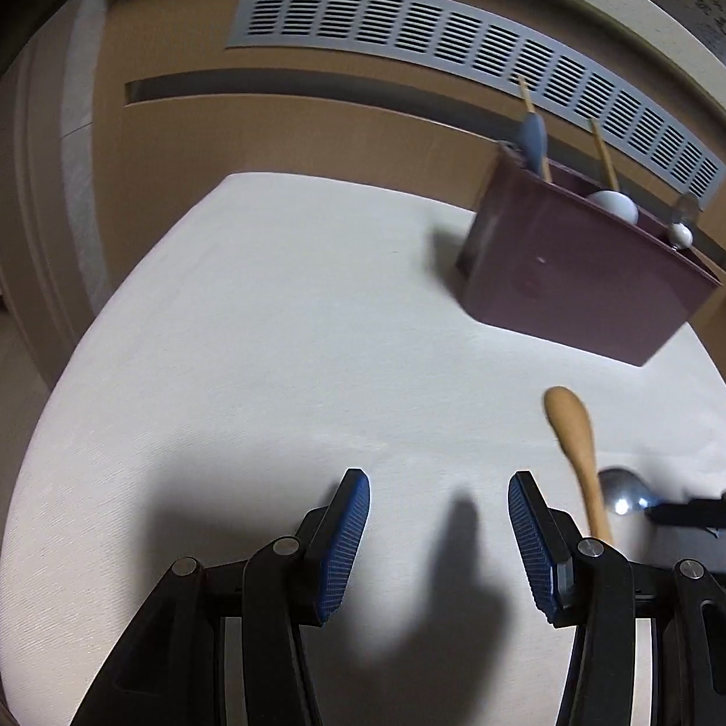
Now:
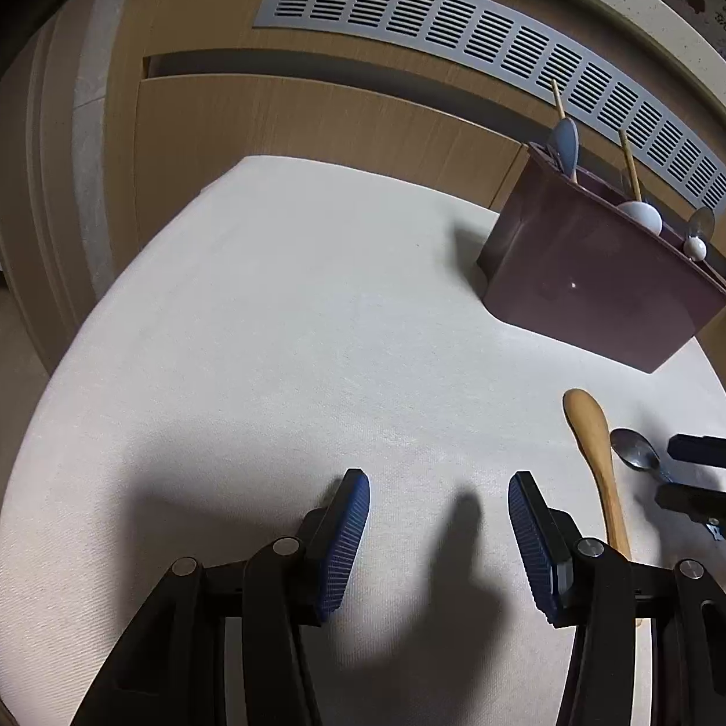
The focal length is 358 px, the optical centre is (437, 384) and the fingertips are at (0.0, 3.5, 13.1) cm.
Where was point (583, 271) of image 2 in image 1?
[558, 266]
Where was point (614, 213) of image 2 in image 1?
[582, 205]
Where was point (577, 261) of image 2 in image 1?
[551, 256]
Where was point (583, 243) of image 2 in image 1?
[554, 238]
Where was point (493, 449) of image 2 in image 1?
[464, 451]
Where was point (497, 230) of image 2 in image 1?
[474, 230]
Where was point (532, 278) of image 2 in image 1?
[507, 276]
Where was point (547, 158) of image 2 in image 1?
[512, 154]
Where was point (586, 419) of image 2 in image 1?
[567, 417]
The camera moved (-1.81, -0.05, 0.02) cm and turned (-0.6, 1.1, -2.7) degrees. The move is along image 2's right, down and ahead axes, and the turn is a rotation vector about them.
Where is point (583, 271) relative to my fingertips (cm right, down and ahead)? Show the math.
In image 1: (558, 266)
Lens distortion: too large to triangulate
Depth ≈ 20.0 cm
Right of the camera ≈ 9.0 cm
Down from the camera ≈ -7.0 cm
Offset = (right, down, depth) - fingertips = (9.0, -7.0, 20.0) - (0.0, 3.5, 13.1) = (9.0, -10.5, 6.9) cm
Between the fingers? no
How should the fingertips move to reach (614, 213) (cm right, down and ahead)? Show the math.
In image 1: (582, 205)
Lens distortion: too large to triangulate
Depth ≈ 16.6 cm
Right of the camera ≈ 9.9 cm
Down from the camera ≈ -9.6 cm
Offset = (right, down, depth) - fingertips = (9.9, -9.6, 16.6) - (0.0, 3.5, 13.1) = (9.9, -13.1, 3.5) cm
Between the fingers? no
